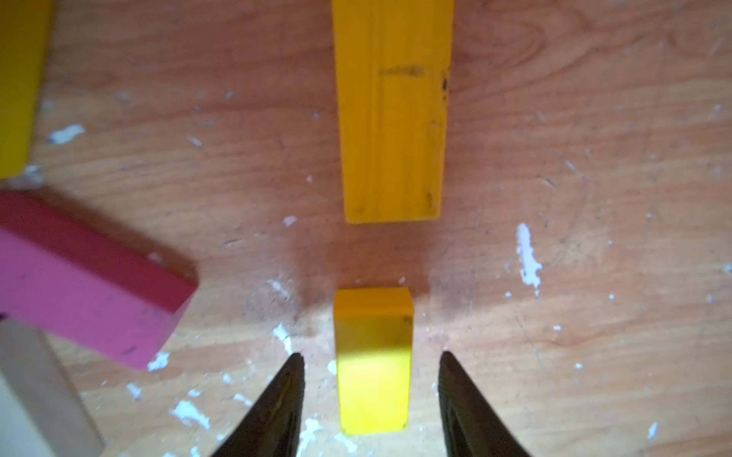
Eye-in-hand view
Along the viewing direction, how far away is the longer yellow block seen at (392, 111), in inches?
The longer yellow block seen at (392, 111) sits about 2.7in away.

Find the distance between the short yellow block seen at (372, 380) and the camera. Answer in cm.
It's about 9.4cm away.

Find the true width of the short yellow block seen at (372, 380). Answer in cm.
The short yellow block seen at (372, 380): about 2.7cm.

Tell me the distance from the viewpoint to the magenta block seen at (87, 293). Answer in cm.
The depth is 7.7cm.

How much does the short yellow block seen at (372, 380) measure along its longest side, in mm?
My estimate is 56mm.

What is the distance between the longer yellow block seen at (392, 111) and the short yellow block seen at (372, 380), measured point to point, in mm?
Close to 86mm.

